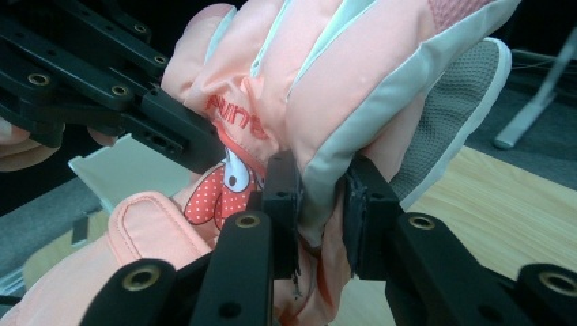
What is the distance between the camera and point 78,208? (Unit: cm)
roughly 129.2 centimeters
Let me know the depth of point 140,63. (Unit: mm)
roughly 128 millimeters
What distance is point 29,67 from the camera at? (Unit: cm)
roughly 9.5 centimeters
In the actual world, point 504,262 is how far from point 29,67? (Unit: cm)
roughly 44.0 centimeters
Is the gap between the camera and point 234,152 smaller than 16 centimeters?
yes
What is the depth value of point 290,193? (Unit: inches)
roughly 2.9 inches
